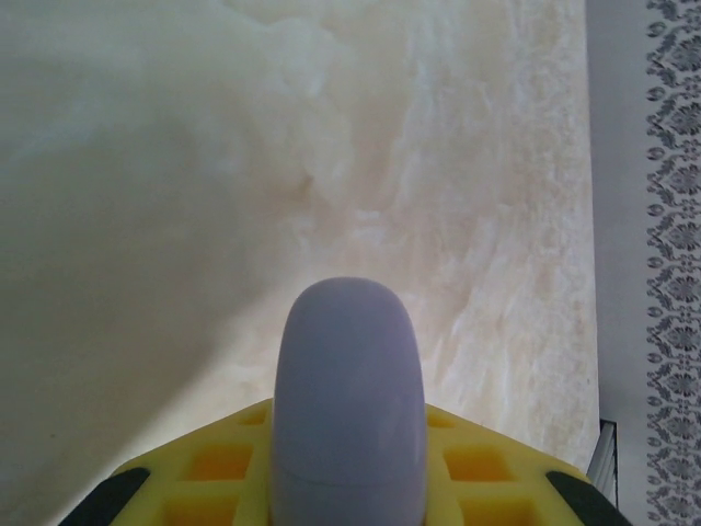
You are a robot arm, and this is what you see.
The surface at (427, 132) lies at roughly 7.1 in from the camera.
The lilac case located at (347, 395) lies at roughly 2.2 in from the camera.
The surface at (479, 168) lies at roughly 8.7 in from the camera.
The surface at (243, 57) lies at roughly 4.4 in from the camera.
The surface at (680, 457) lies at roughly 20.5 in from the camera.
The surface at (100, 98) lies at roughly 3.4 in from the camera.
